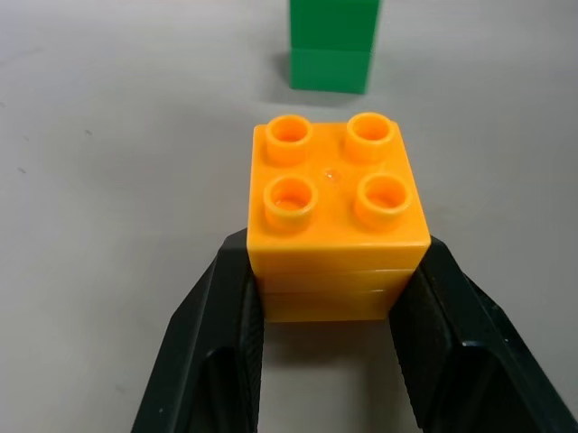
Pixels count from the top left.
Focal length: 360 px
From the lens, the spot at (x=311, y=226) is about 67mm away.
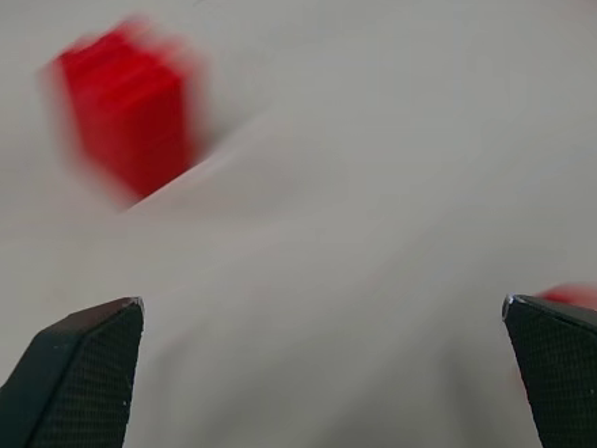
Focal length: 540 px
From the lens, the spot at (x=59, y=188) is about 171mm away.
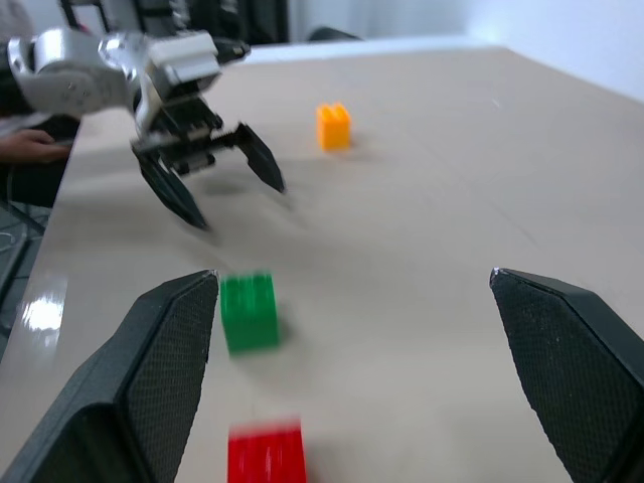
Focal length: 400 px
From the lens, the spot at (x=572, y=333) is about 71mm away.
